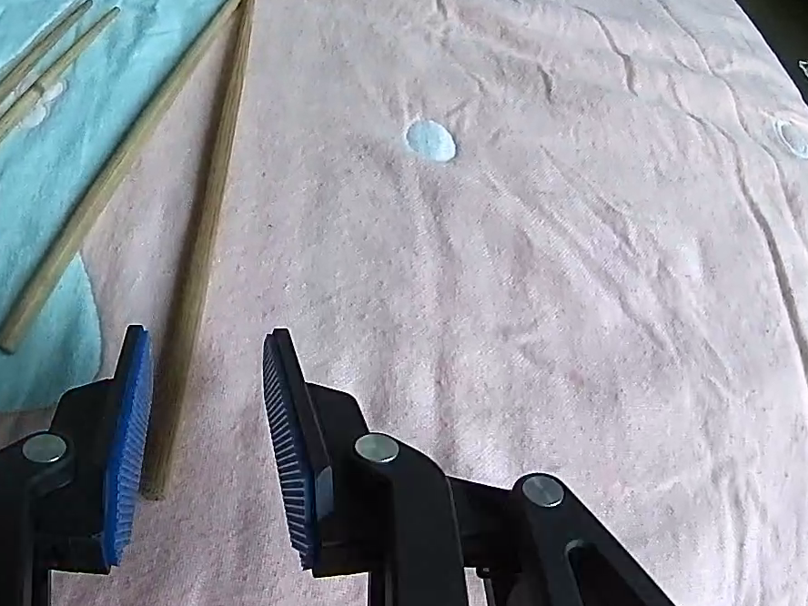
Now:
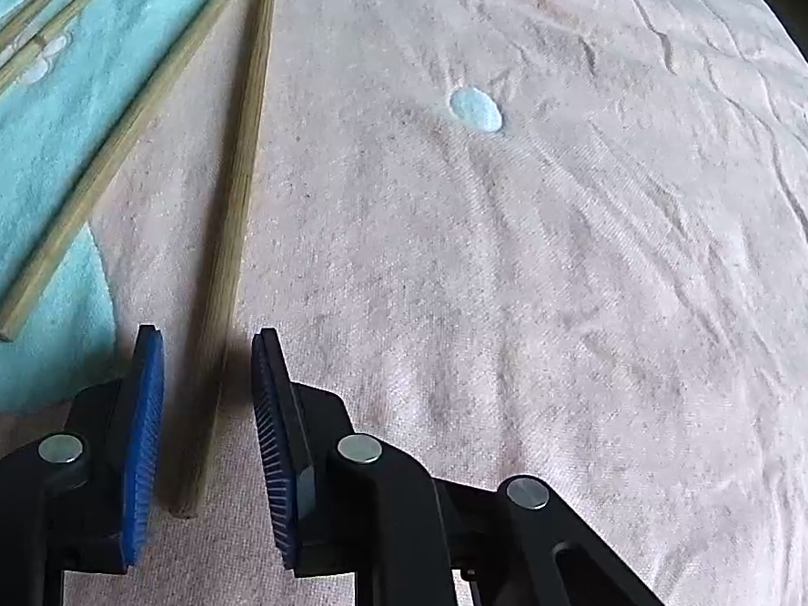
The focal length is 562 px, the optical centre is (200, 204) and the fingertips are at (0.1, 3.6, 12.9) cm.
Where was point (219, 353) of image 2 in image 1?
[186, 365]
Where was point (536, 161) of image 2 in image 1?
[484, 187]
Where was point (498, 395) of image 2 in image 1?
[434, 399]
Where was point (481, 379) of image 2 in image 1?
[419, 385]
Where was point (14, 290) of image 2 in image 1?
[15, 310]
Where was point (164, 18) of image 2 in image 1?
[149, 65]
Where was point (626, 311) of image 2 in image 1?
[566, 323]
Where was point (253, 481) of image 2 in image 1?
[215, 471]
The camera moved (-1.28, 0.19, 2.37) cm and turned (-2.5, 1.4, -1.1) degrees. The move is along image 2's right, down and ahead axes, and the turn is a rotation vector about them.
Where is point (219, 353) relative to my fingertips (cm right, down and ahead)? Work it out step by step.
Match in image 1: (186, 365)
Lens distortion: small
With the camera's turn undone = (186, 365) rotated by (2.5, -1.4, 1.1) degrees = (170, 338)
Parallax in x = 170 − 219 = -49 px
Pixels from centre = 170 − 200 = -30 px
Depth = (focal length × move right − pixels from centre × move ahead) / parallax = (562 × (-1.28) − (-30) × 2.37) / (-49) = (-719.36 − (-71.1)) / (-49) = -648.26 / (-49) = 13.2 cm
Right of the camera = (x − centre x) × depth / focal length = (219 − 200) × 13.2 / 562 = 0.4 cm
Down from the camera = (y − centre y) × depth / focal length = (353 − 204) × 13.2 / 562 = 3.5 cm
From the fingertips = (right, down, depth) − fingertips = (0.4, 3.5, 13.2) − (0.1, 3.6, 12.9) = (0.3, -0.1, 0.3) cm
Between the fingers? yes
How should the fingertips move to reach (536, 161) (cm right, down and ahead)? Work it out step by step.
Match in image 1: (484, 187)
Lens distortion: too large to triangulate
Estimated depth ≈ 15.7 cm
Right of the camera ≈ 10.8 cm
Down from the camera ≈ -1.4 cm
From the fingertips = (right, down, depth) − fingertips = (10.8, -1.4, 15.7) − (0.1, 3.6, 12.9) = (10.7, -5.0, 2.8) cm
Between the fingers? no
